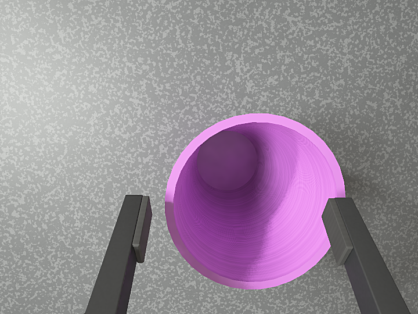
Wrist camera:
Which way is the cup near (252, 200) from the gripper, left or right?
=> Right, as far as I can tell.
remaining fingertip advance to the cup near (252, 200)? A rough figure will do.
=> Around 2 in to go.
